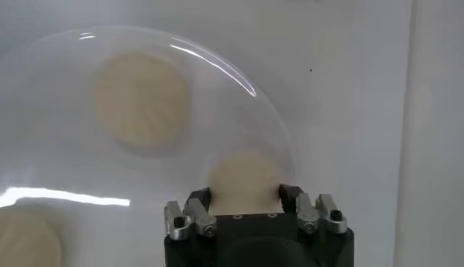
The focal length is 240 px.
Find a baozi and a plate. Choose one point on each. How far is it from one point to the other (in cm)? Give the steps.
Baozi: pixel (141, 102), depth ≈ 24.4 cm
Plate: pixel (218, 66), depth ≈ 24.5 cm
Difference across the image ≈ 8.7 cm
Depth difference = 24.5 - 24.4 = 0.1 cm
Straight-line distance = √(difference across the image² + depth difference²) = √(8.7² + 0.1²) = 8.7 cm
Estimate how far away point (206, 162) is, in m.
0.26
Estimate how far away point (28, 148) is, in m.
0.23
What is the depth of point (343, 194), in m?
0.30
